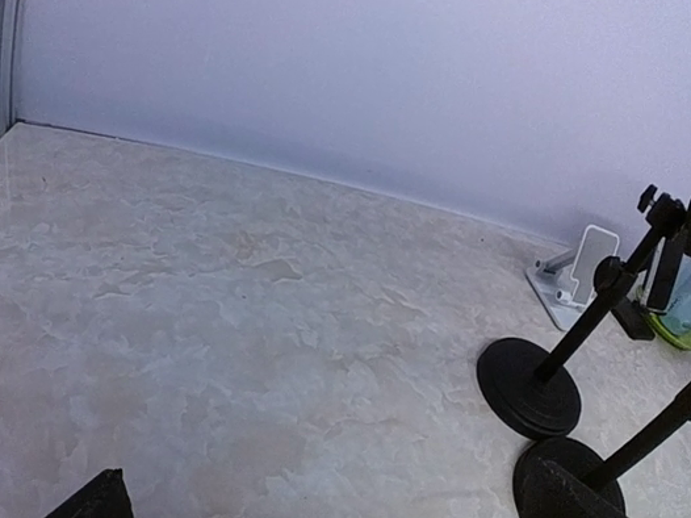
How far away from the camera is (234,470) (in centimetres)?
24.8

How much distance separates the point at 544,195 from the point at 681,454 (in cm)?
43.4

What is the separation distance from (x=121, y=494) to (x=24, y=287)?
274mm

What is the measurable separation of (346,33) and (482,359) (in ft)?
1.264

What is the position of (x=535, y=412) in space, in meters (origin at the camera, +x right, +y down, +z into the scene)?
(0.161, 0.127, 0.355)

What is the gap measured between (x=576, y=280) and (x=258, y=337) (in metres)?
0.373

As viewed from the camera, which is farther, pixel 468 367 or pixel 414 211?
pixel 414 211

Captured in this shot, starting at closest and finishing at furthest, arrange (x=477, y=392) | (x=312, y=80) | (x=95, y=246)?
(x=95, y=246) → (x=477, y=392) → (x=312, y=80)

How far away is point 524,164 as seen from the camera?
2.118 feet

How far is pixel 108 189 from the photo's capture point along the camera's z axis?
41.1 centimetres

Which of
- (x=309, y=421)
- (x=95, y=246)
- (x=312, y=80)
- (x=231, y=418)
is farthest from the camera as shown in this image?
(x=312, y=80)

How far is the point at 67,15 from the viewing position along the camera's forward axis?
1.378 ft

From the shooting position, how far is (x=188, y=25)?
462 mm

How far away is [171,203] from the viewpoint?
42.9 cm

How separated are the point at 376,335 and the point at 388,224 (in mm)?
195

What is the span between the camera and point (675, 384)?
1.662 feet

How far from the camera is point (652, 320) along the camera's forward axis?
600 mm

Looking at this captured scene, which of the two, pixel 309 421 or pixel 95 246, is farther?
pixel 95 246

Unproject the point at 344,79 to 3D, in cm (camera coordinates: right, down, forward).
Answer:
(0.1, -21.7, 53.4)

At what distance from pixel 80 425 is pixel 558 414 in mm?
369

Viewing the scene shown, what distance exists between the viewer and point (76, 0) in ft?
1.354

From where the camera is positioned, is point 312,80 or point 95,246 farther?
point 312,80

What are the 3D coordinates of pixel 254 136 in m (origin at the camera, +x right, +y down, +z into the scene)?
(-0.113, -0.154, 0.562)
